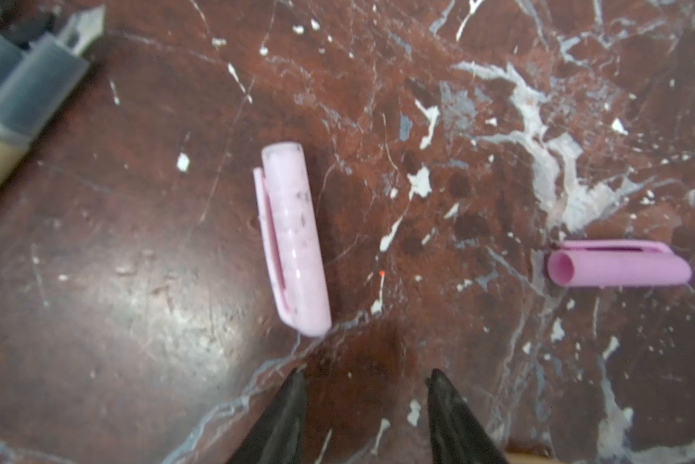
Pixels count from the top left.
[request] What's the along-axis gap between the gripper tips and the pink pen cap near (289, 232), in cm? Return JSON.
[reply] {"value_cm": 1.8}
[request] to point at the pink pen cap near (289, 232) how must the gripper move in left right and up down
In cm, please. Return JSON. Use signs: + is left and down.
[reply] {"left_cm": 2.3, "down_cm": -4.4}
